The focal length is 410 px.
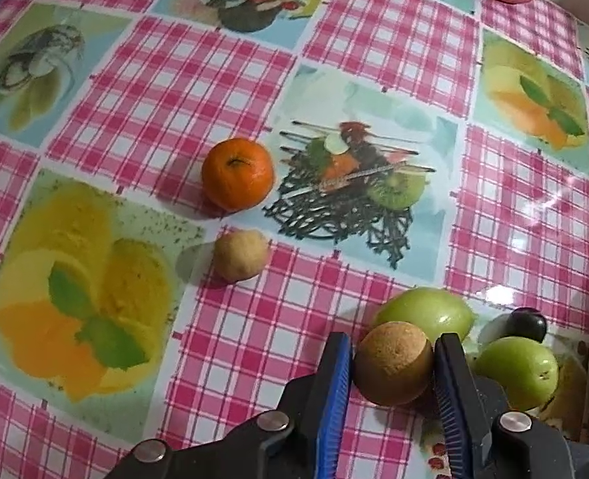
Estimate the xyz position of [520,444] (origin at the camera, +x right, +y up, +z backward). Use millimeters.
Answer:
(40, -39, -60)

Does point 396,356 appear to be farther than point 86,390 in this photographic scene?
No

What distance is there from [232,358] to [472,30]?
0.307m

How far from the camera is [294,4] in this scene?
0.270m

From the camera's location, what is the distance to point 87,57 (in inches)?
9.34

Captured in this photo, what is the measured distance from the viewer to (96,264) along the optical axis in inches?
7.74

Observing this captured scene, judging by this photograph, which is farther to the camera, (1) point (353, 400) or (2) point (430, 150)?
(2) point (430, 150)

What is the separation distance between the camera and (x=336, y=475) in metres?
0.175

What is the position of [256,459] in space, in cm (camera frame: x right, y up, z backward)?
(-0.9, -3.9, -6.7)

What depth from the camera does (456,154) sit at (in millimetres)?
245

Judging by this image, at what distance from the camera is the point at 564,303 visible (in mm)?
218

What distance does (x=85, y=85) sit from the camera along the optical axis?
230mm

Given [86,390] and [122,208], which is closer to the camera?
[86,390]

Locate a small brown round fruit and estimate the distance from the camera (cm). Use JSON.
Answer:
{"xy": [393, 362], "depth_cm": 11.0}

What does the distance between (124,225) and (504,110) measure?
0.865 feet

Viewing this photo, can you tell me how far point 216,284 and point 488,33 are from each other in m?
0.296

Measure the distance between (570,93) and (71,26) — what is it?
1.361 feet

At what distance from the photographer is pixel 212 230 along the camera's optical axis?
210 millimetres

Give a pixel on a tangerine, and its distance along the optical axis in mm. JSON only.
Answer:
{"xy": [236, 174], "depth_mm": 191}

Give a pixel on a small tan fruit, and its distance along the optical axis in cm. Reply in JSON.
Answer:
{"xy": [242, 255], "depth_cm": 18.6}
